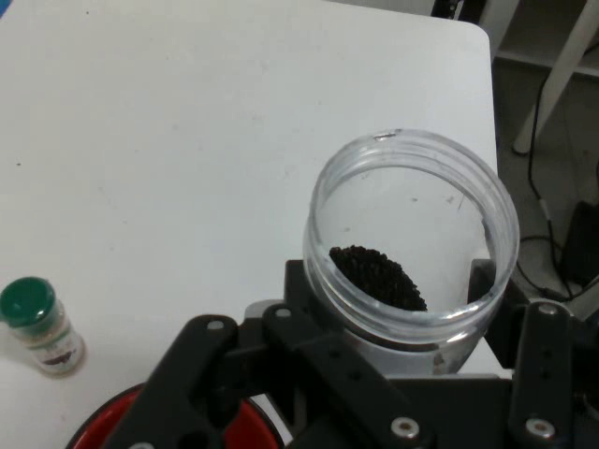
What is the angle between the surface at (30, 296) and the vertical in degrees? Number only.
86
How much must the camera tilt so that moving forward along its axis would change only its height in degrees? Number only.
33
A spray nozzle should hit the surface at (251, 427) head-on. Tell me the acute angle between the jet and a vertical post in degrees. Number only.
61
